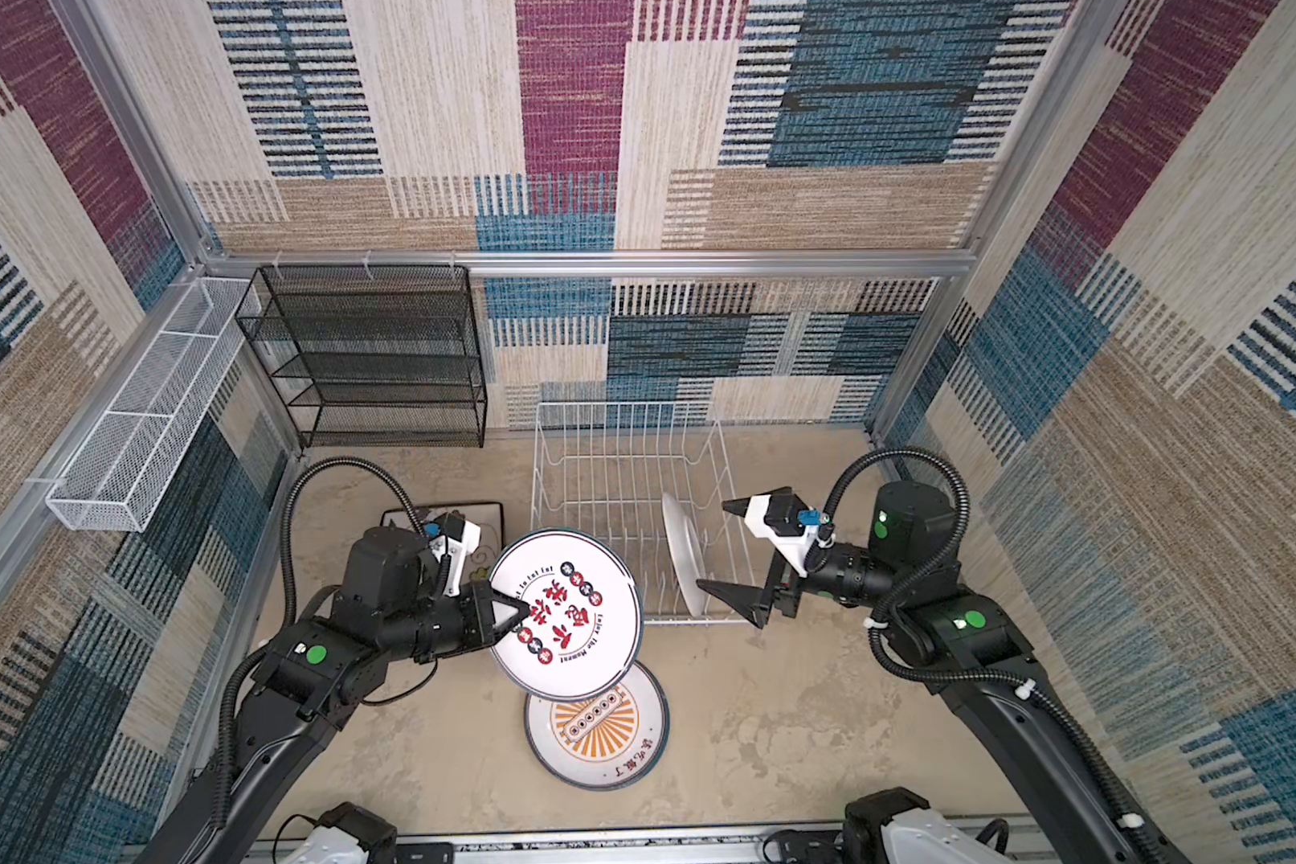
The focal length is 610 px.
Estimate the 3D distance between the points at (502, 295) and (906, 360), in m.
0.737
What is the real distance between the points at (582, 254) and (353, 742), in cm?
80.5
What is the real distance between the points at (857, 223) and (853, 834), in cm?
84.4
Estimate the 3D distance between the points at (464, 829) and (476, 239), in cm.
84.3
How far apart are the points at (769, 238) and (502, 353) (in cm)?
48.9
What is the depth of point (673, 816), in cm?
79.4
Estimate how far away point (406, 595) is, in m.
0.548
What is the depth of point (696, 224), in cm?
93.9
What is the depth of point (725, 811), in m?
0.795
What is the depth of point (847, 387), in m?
1.199
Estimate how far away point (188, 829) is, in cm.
41.4
